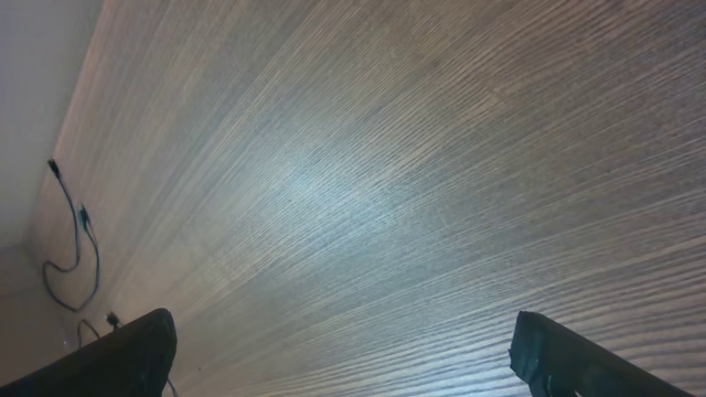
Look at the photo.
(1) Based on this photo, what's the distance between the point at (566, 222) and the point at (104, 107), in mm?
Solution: Roughly 566 mm.
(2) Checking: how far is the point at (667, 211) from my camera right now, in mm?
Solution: Roughly 199 mm.
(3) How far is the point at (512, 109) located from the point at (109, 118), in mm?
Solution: Roughly 513 mm.
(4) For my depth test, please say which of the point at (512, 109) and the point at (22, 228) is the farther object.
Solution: The point at (22, 228).
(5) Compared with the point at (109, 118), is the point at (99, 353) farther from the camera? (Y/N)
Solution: N.
